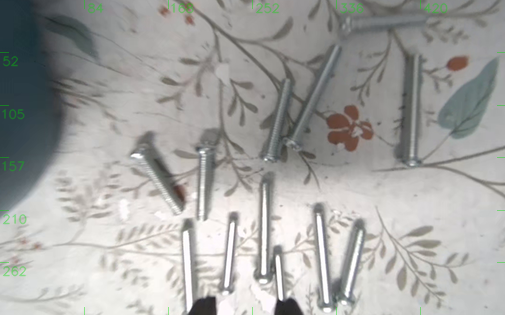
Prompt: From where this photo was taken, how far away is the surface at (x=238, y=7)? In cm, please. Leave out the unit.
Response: 12.9

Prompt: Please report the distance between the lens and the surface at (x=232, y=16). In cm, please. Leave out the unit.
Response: 13.0

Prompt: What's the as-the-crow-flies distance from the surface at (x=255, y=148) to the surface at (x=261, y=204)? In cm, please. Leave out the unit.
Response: 2.4

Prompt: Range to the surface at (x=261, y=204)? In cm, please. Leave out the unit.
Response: 14.9

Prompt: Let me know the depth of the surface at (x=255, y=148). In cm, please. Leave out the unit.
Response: 14.4

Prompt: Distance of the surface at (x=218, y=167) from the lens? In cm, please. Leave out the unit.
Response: 14.7

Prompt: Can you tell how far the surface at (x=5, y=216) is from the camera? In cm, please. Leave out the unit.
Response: 15.4

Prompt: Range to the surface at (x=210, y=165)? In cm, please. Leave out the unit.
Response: 14.5

